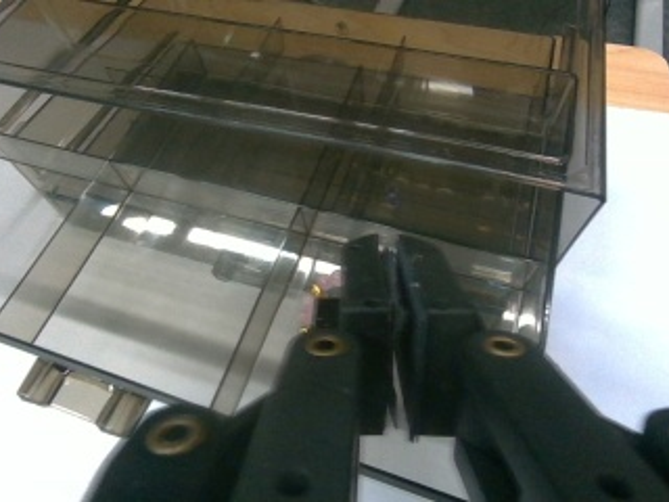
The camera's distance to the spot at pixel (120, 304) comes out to 22.7 cm.
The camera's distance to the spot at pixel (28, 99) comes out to 19.8 cm.
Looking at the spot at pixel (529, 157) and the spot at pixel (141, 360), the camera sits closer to the spot at pixel (529, 157).
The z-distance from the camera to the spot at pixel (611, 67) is 32.2 cm.
